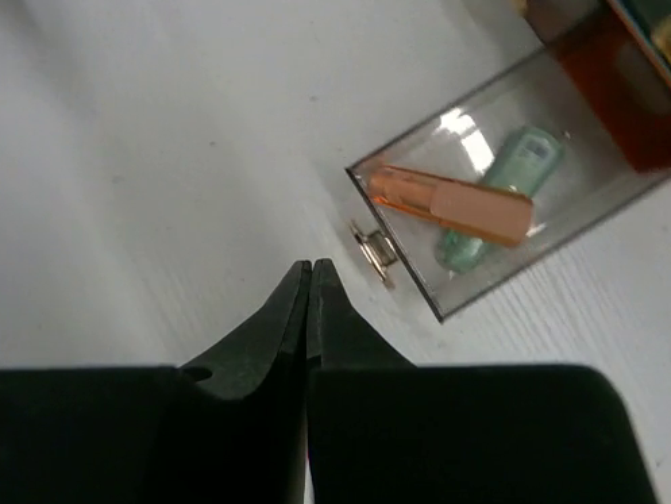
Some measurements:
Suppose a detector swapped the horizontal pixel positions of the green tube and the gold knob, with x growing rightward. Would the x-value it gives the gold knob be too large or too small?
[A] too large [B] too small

A

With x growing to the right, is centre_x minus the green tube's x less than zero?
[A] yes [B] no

A

